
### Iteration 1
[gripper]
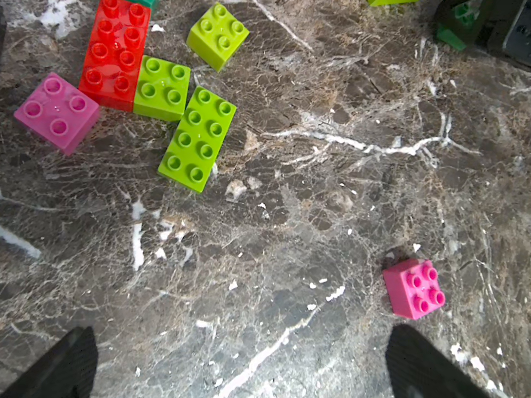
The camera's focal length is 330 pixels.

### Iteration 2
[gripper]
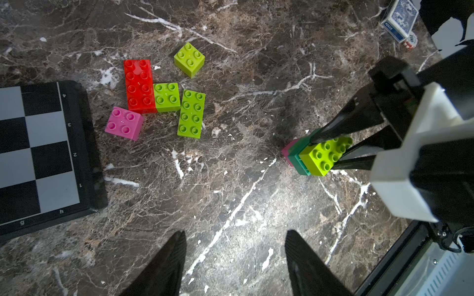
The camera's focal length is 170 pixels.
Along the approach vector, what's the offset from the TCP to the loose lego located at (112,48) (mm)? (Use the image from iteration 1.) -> 148 mm

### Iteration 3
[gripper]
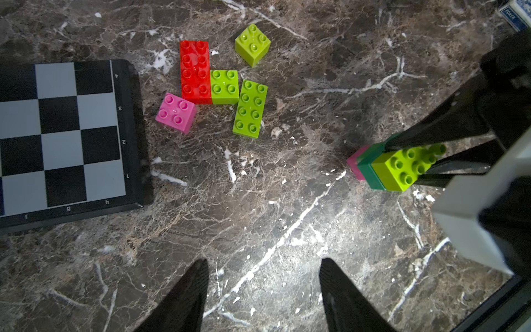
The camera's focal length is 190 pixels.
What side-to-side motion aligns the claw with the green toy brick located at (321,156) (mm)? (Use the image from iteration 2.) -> 103 mm to the right

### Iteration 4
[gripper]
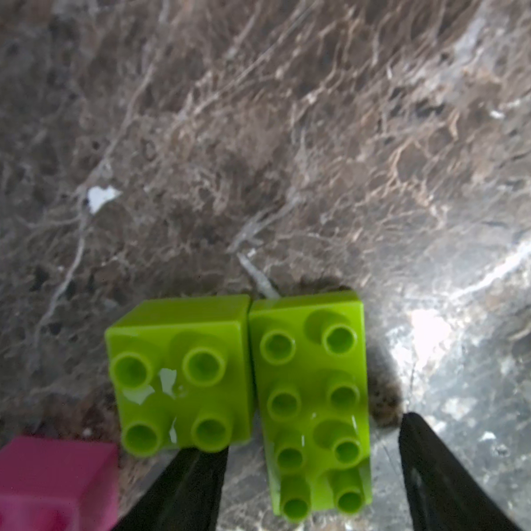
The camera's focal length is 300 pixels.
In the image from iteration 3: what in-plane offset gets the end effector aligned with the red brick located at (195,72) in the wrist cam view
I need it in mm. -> 73 mm to the left; 77 mm up
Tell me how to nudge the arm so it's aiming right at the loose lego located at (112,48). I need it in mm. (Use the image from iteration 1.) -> 77 mm to the left; 51 mm up
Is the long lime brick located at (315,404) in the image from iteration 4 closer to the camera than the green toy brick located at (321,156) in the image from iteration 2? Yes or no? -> yes
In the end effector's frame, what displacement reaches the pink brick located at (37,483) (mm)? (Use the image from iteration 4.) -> 74 mm to the left; 0 mm down; 16 mm back
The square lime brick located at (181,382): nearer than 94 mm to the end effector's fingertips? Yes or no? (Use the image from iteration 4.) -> yes
